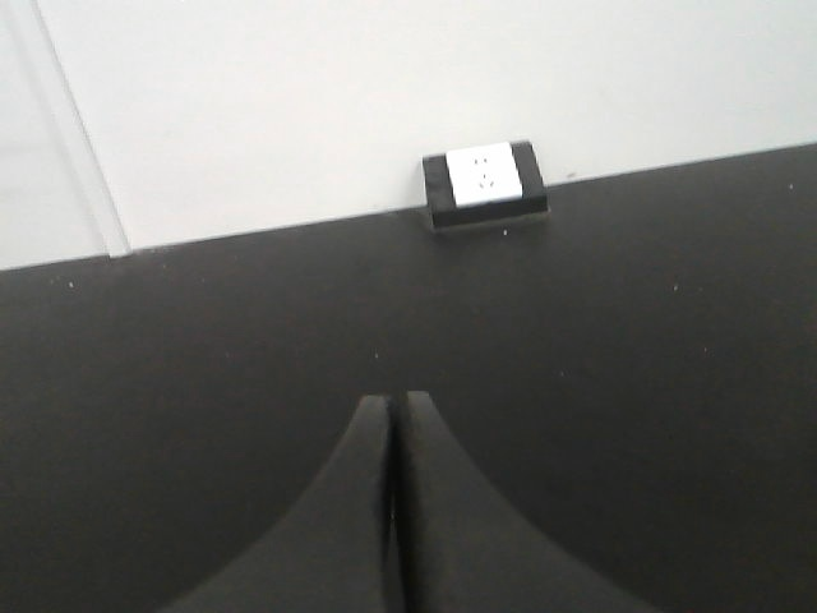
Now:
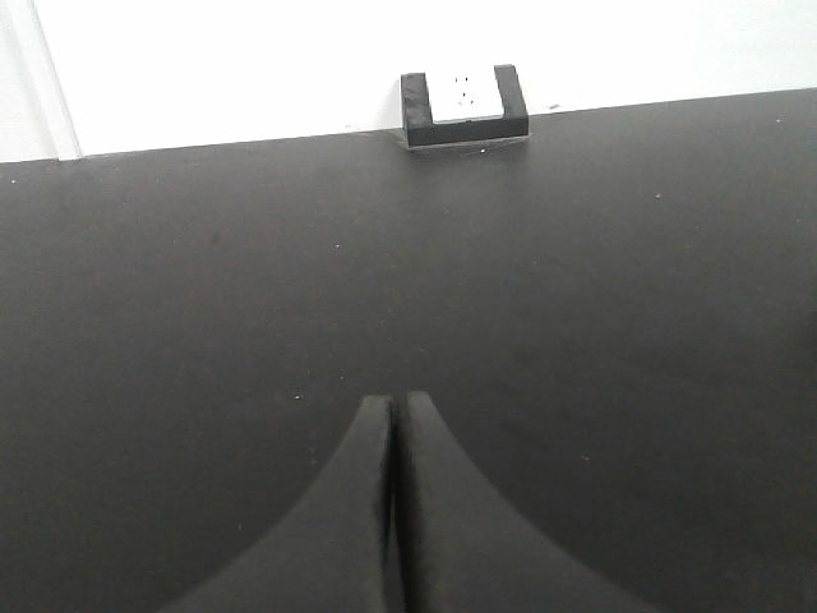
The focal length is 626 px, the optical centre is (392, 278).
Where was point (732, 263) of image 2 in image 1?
[746, 366]
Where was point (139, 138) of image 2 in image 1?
[183, 231]
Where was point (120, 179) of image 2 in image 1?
[170, 278]
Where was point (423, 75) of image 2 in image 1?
[443, 158]
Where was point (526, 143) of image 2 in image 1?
[546, 222]
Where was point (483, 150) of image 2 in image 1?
[505, 231]
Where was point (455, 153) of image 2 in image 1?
[478, 236]
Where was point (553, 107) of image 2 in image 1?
[570, 176]
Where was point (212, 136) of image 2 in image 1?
[249, 224]
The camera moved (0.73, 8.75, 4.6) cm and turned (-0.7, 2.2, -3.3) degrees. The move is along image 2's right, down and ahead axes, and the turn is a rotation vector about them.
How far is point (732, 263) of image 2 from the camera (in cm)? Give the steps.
Same point in image 1: (746, 366)
Lens distortion: small
Without the rotation = (746, 366) rotated by (0.7, -2.2, 3.3) degrees = (709, 376)
Parallax in y = 376 - 263 = 113 px
Pixels from centre = 376 - 278 = 98 px
Depth = (focal length * move down - pixels from centre * move ahead) / parallax = (626 * 8.75 - 98 * 4.6) / 113 = (5477.5 - 450.8) / 113 = 5026.7 / 113 = 44.5 cm
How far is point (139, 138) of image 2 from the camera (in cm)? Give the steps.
Same point in image 1: (183, 231)
Lens distortion: small
Without the rotation = (183, 231) rotated by (0.7, -2.2, 3.3) degrees = (159, 210)
Parallax in y = 210 - 138 = 72 px
Pixels from centre = 210 - 278 = -68 px
Depth = (focal length * move down - pixels from centre * move ahead) / parallax = (626 * 8.75 - (-68) * 4.6) / 72 = (5477.5 - (-312.8)) / 72 = 5790.3 / 72 = 80.4 cm
